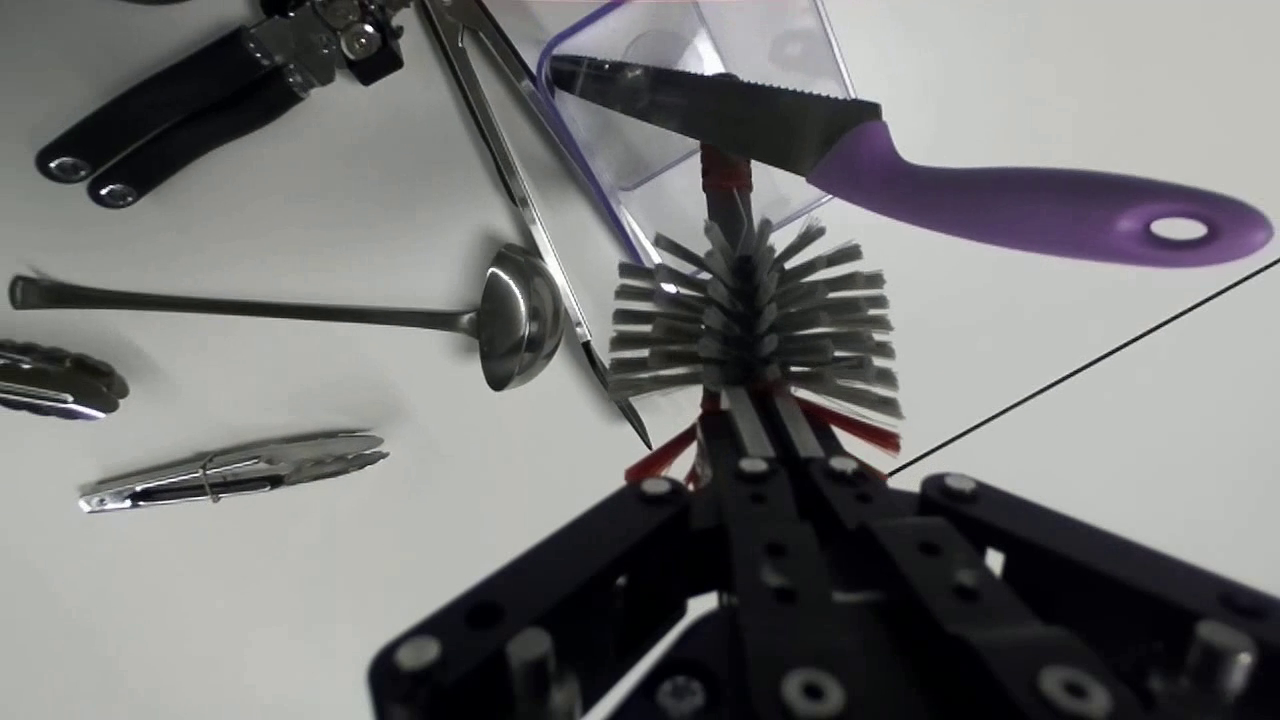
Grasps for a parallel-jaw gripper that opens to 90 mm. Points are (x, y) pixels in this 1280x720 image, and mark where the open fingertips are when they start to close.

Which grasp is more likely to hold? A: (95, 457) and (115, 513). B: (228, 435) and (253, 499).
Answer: B

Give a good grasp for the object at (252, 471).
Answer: [[220, 427], [256, 508]]

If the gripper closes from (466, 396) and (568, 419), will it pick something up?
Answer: No

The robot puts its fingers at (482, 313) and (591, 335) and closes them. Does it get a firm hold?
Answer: Yes

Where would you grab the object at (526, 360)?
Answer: [[462, 358], [569, 354]]

